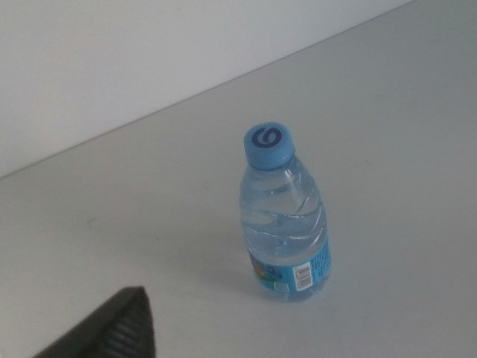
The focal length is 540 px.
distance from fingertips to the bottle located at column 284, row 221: 0.26 m
